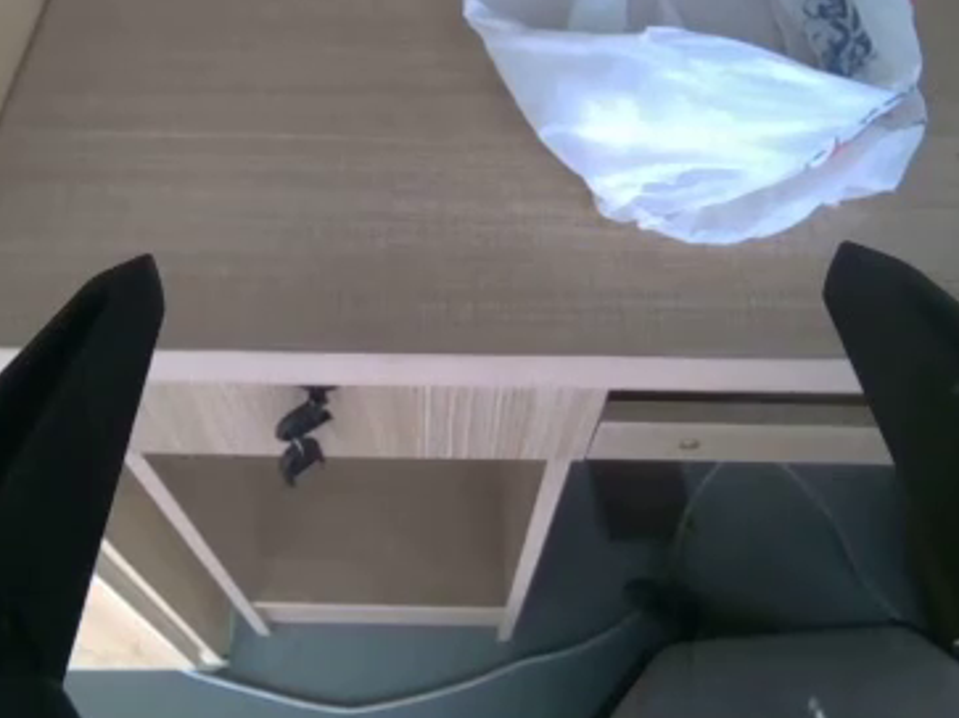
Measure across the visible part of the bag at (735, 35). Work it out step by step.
Actual span ~ 20.8 cm
Endpoints: (476, 35), (918, 35)
Span in the image = 918 - 476 = 442 px
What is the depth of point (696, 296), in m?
0.406
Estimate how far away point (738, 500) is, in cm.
110.2
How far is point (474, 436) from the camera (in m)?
0.494
